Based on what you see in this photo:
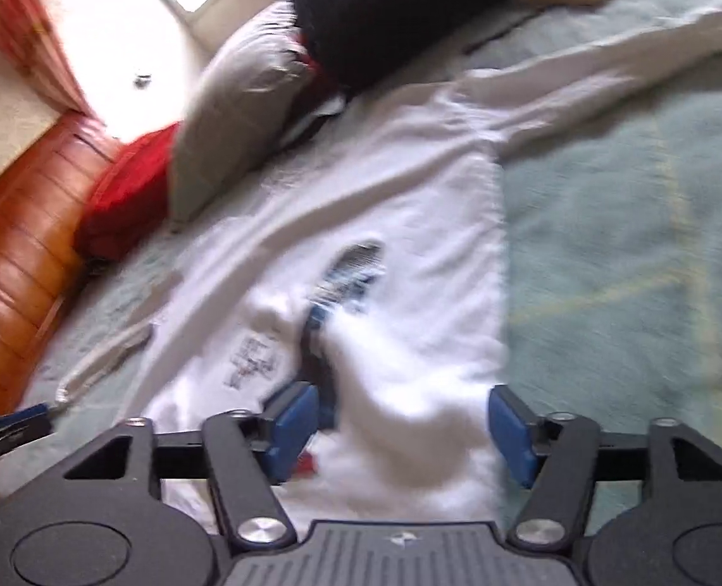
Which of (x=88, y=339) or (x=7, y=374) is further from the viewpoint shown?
(x=7, y=374)

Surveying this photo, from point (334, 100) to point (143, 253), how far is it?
593mm

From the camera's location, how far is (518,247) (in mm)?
252

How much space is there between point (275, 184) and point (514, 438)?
595 millimetres

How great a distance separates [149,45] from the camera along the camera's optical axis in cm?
219.2

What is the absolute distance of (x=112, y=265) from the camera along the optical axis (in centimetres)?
134.1

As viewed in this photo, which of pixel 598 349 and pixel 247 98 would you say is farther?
pixel 247 98

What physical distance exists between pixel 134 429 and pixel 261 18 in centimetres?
127.5

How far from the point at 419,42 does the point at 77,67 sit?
1985 millimetres

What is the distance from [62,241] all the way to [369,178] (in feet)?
4.981

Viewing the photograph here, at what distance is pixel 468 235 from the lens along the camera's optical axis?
286mm

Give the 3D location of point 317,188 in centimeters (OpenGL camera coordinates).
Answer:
(-4.7, 11.2, -50.1)

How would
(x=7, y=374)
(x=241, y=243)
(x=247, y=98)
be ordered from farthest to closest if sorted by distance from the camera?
(x=7, y=374)
(x=247, y=98)
(x=241, y=243)

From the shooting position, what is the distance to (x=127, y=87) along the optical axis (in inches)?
79.48

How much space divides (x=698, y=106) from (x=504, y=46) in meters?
0.303

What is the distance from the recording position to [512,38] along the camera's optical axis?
0.476 m

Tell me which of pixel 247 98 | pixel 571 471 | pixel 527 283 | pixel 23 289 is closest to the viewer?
pixel 571 471

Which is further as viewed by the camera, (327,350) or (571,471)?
(327,350)

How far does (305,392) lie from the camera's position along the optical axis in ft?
0.408

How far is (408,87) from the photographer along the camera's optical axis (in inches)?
19.34

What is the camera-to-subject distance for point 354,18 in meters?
0.569

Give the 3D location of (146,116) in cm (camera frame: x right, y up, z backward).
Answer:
(-109.5, 87.3, -208.2)

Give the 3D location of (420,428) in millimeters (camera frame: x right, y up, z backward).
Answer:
(27, -63, -210)
